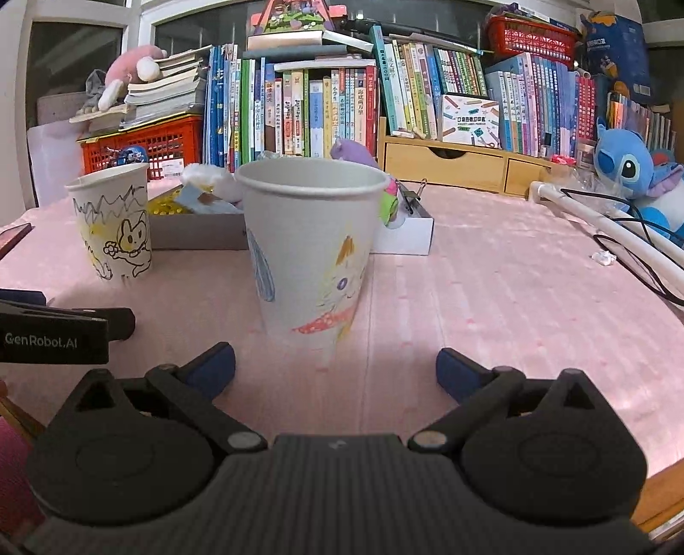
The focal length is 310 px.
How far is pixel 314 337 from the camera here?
0.17m

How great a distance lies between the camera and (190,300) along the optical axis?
0.671ft

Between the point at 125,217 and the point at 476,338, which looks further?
the point at 125,217

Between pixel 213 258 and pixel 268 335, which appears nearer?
pixel 268 335

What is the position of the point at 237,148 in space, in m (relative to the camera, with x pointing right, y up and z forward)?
(-0.213, 0.259, 0.614)

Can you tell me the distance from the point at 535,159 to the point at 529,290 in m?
0.45

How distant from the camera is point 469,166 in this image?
0.55 metres

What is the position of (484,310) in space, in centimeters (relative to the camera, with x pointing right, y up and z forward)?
(10.2, -2.7, 20.4)

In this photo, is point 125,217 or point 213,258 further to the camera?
point 213,258

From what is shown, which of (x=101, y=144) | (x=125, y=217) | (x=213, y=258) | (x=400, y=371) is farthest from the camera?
(x=101, y=144)

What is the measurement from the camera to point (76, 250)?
0.28 m

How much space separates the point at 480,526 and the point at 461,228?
35.5cm

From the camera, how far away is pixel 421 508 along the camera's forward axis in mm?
38

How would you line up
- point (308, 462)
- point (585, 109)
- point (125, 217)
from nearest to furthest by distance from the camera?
point (308, 462)
point (125, 217)
point (585, 109)

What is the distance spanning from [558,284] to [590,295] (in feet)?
0.11

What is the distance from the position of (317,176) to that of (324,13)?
62.3 cm

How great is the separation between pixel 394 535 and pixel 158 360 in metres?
0.16

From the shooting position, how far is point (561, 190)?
398 mm

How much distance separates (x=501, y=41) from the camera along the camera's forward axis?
19.40 inches

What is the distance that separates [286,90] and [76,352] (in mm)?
618

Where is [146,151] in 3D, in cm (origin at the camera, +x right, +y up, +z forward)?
(-43.3, 27.1, 59.1)

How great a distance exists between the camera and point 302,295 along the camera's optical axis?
0.491 ft

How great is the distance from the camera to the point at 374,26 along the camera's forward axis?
501mm
